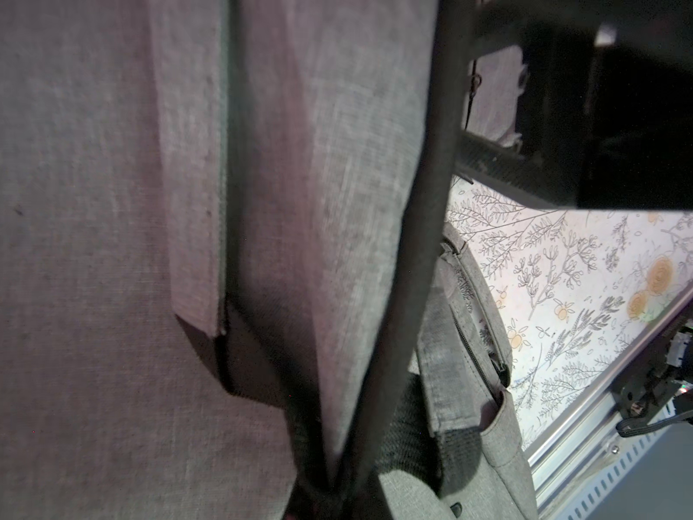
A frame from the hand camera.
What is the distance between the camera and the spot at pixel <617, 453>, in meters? 0.350 m
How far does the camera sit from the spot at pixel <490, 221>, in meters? 0.246 m
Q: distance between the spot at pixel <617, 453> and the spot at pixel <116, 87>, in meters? 0.543 m
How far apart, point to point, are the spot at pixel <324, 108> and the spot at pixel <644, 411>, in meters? 0.463 m
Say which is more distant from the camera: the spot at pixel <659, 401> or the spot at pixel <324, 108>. the spot at pixel <659, 401>
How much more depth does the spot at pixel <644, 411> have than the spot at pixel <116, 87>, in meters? 0.244 m
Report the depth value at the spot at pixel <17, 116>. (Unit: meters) 0.076 m
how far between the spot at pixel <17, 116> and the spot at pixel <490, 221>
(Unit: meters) 0.269 m
